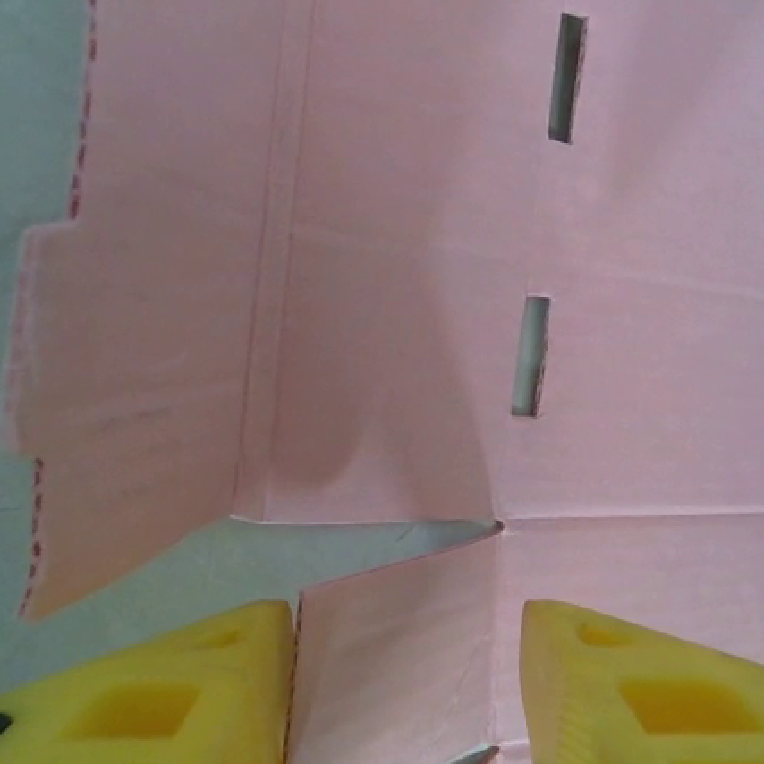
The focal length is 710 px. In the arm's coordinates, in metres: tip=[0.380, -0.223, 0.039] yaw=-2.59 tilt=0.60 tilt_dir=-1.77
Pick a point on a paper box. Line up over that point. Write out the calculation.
Paper box: pixel (394, 659)
Where the gripper would land: (371, 610)
Gap right in the image ≈ 0.004 m
Gap up in the image ≈ -0.008 m
Image right, in the arm's axes = (cos(yaw), sin(yaw)) = (cos(-2.59), sin(-2.59)) = (-0.852, -0.524)
Image up, in the arm's axes = (-sin(yaw), cos(yaw)) = (0.524, -0.852)
Move = gap right × image right + gap up × image up = 0.004 × (-0.852, -0.524) + (-0.008) × (0.524, -0.852) = (-0.008, 0.005) m
New position = tip + move = (0.380, -0.223) + (-0.008, 0.005) = (0.372, -0.218) m
Distance to move = √((-0.008)² + 0.005²) = 0.009 m
Already lined up (within 0.02 m)? 0.009 < 0.02, so yes
